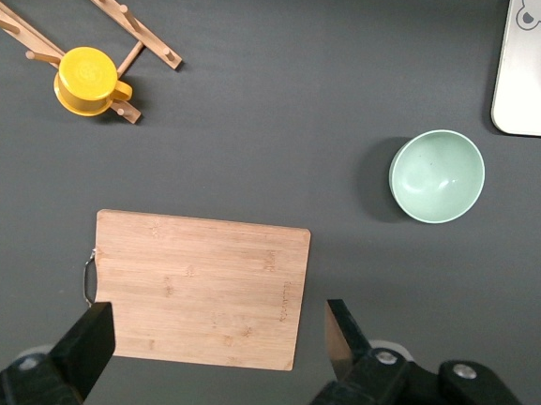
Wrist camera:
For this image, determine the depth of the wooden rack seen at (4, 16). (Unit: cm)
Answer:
Close to 46.7 cm.
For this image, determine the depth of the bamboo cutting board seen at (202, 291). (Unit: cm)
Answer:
Close to 57.6 cm.
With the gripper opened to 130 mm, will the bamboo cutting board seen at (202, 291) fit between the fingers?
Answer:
No
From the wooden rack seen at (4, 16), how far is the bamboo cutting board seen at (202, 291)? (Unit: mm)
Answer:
I get 470 mm.
